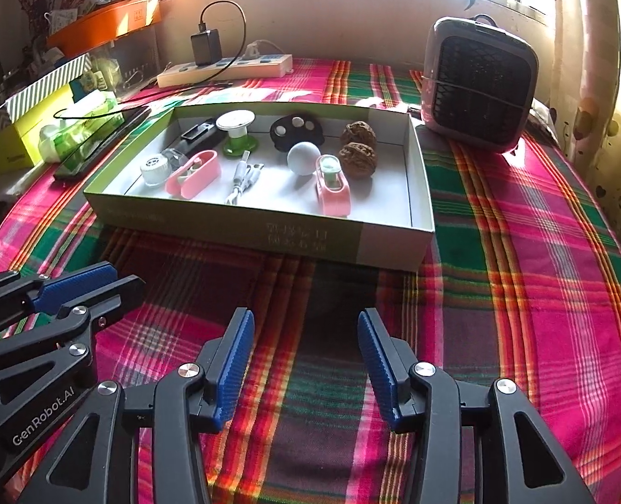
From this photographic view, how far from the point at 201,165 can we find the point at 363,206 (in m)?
0.132

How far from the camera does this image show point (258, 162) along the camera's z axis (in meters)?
0.229

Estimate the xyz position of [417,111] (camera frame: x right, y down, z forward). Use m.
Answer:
(0.128, -0.164, 0.290)

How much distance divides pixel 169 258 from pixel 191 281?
1.06 inches

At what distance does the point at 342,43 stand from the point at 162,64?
43.7 cm

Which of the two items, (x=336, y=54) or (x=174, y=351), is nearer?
(x=174, y=351)

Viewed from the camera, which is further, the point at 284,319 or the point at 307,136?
the point at 307,136

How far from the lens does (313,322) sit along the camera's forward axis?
0.144 meters

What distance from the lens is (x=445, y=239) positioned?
17.6 cm

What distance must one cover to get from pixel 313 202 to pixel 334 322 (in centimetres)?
8.9

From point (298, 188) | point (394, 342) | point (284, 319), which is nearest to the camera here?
point (394, 342)

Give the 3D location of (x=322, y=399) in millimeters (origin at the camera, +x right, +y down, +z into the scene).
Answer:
(6, 68, 119)

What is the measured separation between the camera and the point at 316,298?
152 mm

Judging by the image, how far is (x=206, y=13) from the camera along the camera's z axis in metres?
0.430

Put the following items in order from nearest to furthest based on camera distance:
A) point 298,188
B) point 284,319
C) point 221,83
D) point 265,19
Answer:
point 284,319 < point 298,188 < point 221,83 < point 265,19

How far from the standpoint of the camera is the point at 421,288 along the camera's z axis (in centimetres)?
15.4

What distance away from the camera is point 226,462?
98 mm

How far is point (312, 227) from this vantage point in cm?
14.1

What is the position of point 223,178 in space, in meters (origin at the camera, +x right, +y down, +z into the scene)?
(-0.070, -0.059, 0.217)

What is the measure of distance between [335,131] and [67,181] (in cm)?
31.4

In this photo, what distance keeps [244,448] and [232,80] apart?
1.581 ft

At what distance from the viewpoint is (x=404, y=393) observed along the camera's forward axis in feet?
0.236

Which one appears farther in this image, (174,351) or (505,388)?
(174,351)
